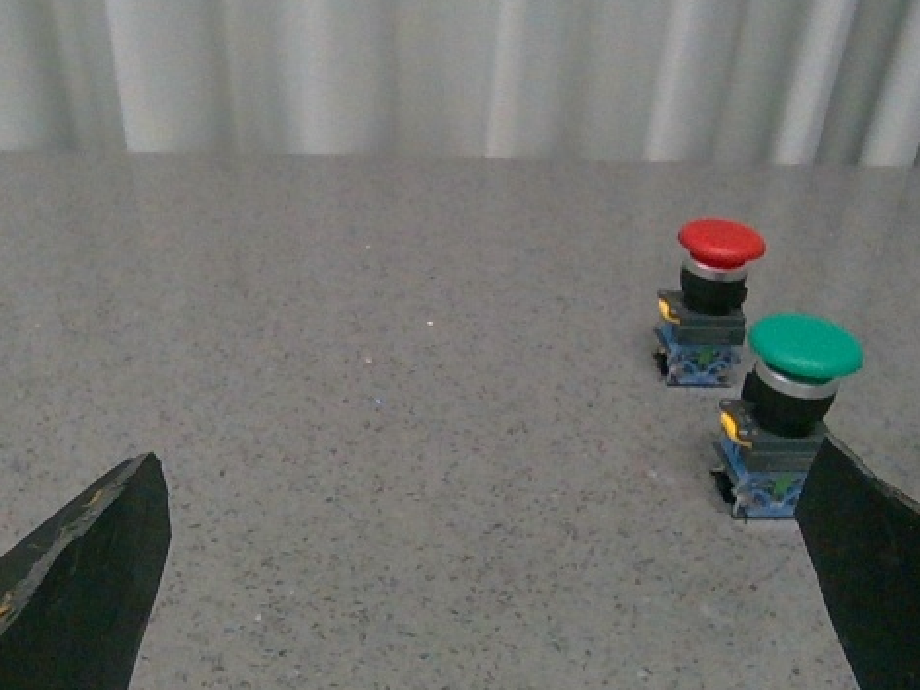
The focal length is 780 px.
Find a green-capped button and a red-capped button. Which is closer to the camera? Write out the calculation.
Green-capped button: pixel (811, 347), depth ≈ 27.1 cm
Red-capped button: pixel (724, 244), depth ≈ 34.8 cm
Comparison: 27.1 < 34.8
Closer: green-capped button
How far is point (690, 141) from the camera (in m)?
0.681
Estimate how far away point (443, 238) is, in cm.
52.5
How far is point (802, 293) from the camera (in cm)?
46.7
